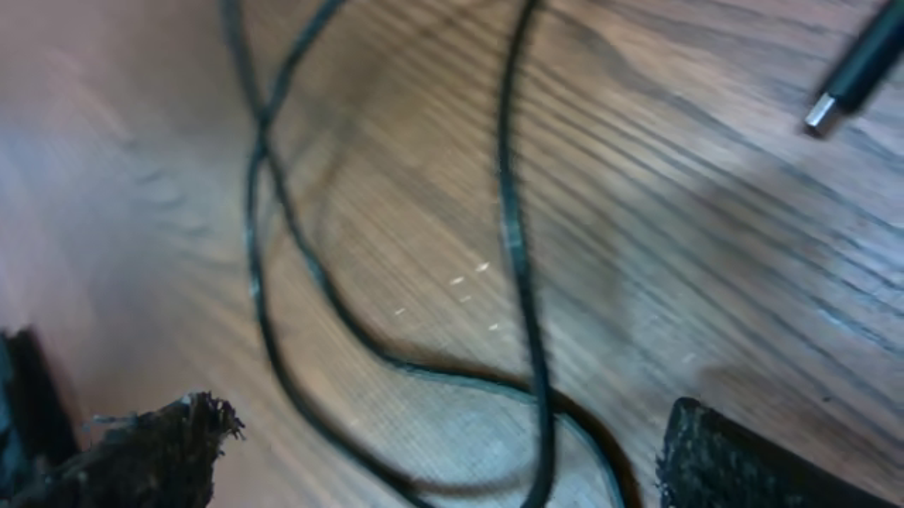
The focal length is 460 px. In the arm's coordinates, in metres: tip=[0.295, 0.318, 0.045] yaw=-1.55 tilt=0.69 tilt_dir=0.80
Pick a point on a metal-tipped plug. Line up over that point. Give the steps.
Metal-tipped plug: pixel (848, 76)
Spot straight below the gripper: (537, 369)
Error right in the image ≈ 0.075 m
Error up in the image ≈ 0.074 m
Image right, in the arm's axes = (cos(yaw), sin(yaw)) = (cos(-1.55), sin(-1.55)) = (0.021, -1.000)
Image up, in the arm's axes = (-sin(yaw), cos(yaw)) = (1.000, 0.021)
Move = error right × image right + error up × image up = 0.075 × (0.021, -1.000) + 0.074 × (1.000, 0.021) = (0.076, -0.073) m
Target = tip + move = (0.295, 0.318) + (0.076, -0.073) = (0.371, 0.245) m
Distance to move = √(0.076² + (-0.073)²) = 0.105 m
Lined up already (within 0.02 m)? 0.105 ≥ 0.02, so no
